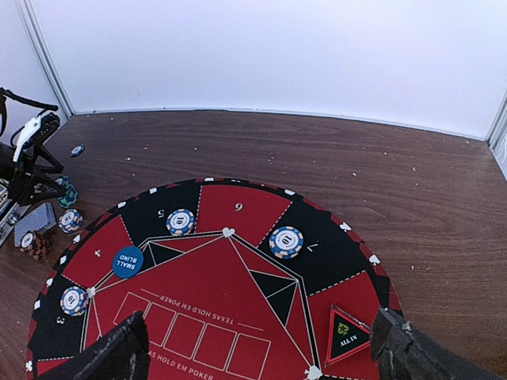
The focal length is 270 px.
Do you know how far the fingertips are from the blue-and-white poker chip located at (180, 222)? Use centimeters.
28.3
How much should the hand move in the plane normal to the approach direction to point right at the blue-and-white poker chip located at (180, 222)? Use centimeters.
left 10.8 and down 9.7
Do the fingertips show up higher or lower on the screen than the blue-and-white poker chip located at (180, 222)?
lower
